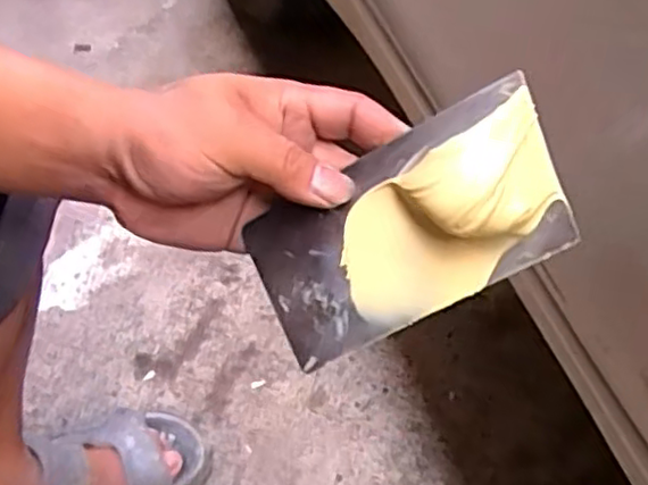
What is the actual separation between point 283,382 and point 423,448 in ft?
0.540

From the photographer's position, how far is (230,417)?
79.0 cm

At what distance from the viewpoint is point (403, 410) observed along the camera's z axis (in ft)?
2.587

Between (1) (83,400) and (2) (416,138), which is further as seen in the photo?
(1) (83,400)

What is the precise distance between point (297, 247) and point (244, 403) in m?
0.505

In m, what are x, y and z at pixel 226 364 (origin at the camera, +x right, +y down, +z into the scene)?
(-0.109, 0.136, 0.830)

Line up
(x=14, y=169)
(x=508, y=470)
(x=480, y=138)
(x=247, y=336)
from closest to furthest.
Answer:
(x=480, y=138)
(x=14, y=169)
(x=508, y=470)
(x=247, y=336)

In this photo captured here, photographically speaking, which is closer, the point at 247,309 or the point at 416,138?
the point at 416,138

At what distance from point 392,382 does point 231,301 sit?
216 mm

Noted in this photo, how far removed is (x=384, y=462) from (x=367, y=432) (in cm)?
3.7

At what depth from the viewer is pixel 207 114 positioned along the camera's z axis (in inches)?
11.90

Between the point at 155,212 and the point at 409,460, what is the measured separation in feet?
1.675

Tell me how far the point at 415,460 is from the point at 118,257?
443 millimetres

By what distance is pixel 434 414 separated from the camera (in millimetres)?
782

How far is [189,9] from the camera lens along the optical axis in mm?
1288

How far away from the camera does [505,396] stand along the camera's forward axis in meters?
0.786

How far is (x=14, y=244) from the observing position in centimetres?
46.2

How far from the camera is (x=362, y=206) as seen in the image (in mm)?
323

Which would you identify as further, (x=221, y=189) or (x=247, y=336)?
(x=247, y=336)

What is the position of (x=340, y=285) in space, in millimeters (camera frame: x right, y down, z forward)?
(7, 19, 324)

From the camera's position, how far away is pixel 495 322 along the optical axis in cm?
84.5

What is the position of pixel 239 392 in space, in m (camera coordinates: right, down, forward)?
(-0.092, 0.163, 0.807)

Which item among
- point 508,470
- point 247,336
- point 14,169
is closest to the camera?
point 14,169
